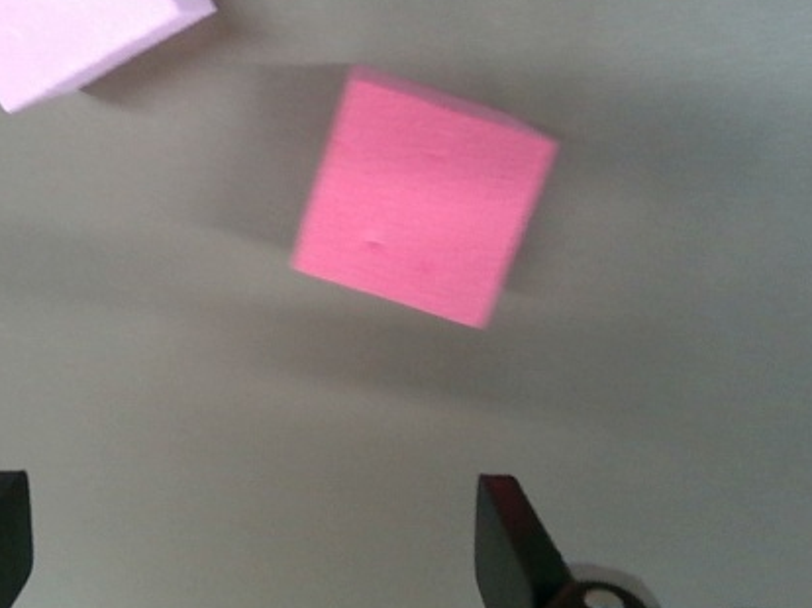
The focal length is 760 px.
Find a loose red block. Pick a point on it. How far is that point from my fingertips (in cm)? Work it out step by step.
Where the fingertips would meet: at (252, 517), depth ≈ 16.4 cm
Loose red block: at (422, 228), depth ≈ 22.3 cm
Forward = object depth - fingertip depth = 22.3 - 16.4 = 5.9 cm
Right of the fingertips ≈ 4.6 cm
Down from the fingertips ≈ -6.3 cm
Distance = √(forward² + right² + down²) = √(5.9² + 4.6² + (-6.3)²) = 9.8 cm
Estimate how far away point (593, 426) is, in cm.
30.2
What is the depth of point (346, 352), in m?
0.30
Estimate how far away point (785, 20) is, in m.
0.25
